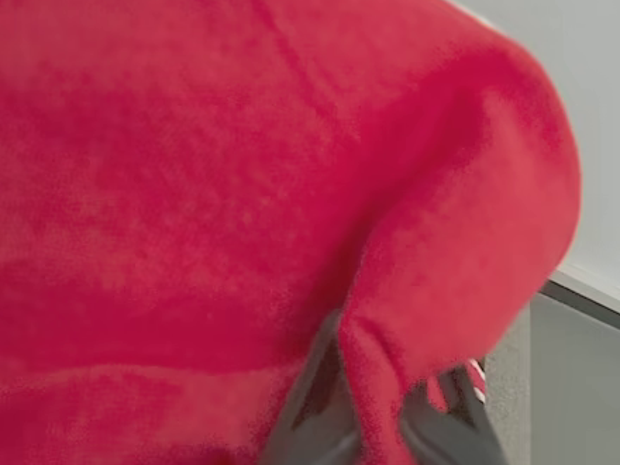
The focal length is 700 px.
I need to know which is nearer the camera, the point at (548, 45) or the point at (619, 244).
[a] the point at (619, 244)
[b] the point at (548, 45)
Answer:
b
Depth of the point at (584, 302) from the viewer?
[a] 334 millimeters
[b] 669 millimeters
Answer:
b
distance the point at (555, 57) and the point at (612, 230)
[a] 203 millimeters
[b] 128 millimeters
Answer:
a
